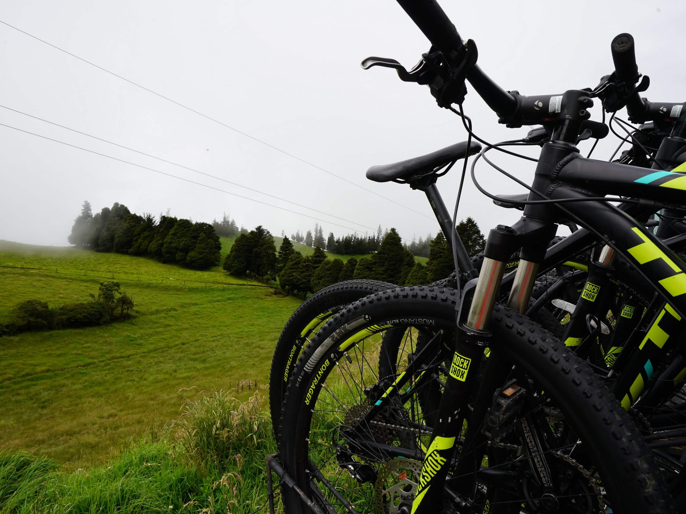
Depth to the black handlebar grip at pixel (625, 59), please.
Roughly 650 millimetres
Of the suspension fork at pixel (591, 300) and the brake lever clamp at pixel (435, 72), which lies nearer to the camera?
The brake lever clamp
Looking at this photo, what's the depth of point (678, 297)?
Roughly 490 millimetres
